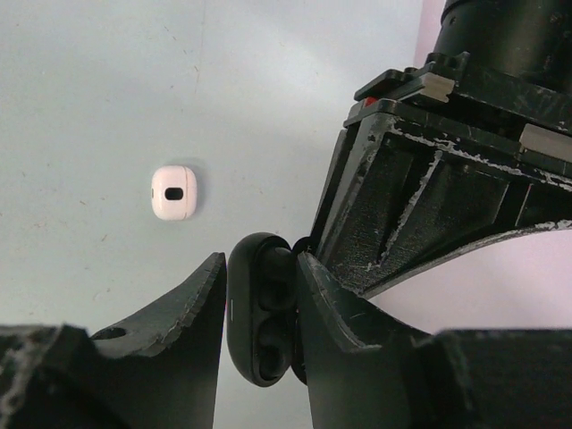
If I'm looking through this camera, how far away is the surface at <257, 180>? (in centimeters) The distance from the camera to the surface at <257, 180> comes out to 46.0cm.
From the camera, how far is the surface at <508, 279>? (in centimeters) The depth of the surface at <508, 279> is 53.0cm.
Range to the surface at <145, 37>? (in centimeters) The camera sees the surface at <145, 37> at a depth of 35.3cm.
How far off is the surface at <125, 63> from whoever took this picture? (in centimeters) The surface at <125, 63> appears at a camera distance of 34.2cm.
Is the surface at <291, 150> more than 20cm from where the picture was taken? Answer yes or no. Yes
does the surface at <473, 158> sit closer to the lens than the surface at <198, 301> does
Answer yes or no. No
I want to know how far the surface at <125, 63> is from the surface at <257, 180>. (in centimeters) The distance separating the surface at <125, 63> and the surface at <257, 180> is roughly 19.0cm.
